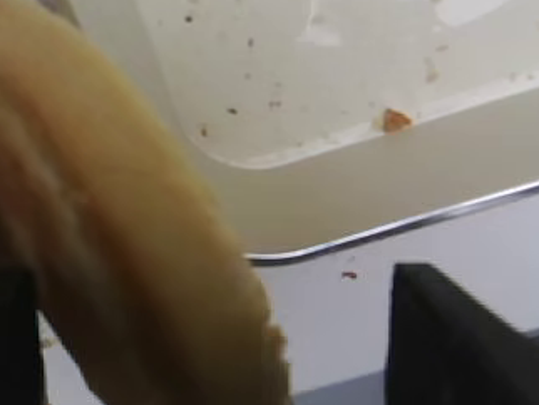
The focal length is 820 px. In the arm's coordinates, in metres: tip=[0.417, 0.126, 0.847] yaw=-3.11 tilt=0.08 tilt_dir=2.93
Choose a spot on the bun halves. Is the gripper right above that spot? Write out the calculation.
Bun halves: at (92, 275)
Where the gripper would land: (216, 326)
Offset right in the picture ~ -0.017 m
Offset up in the picture ~ 0.016 m
Picture right, in the arm's axes = (cos(yaw), sin(yaw)) = (cos(-3.11), sin(-3.11)) = (-1.000, -0.032)
Picture up, in the arm's axes = (-sin(yaw), cos(yaw)) = (0.032, -1.000)
Move = offset right * picture right + offset up * picture up = -0.017 * (-1.000, -0.032) + 0.016 * (0.032, -1.000) = (0.018, -0.015) m
New position = tip + move = (0.417, 0.126) + (0.018, -0.015) = (0.435, 0.111) m
Distance to move = sqrt(0.018**2 + (-0.015)**2) = 0.023 m
Lined up (within 0.02 m)? 0.023 >= 0.02, so no
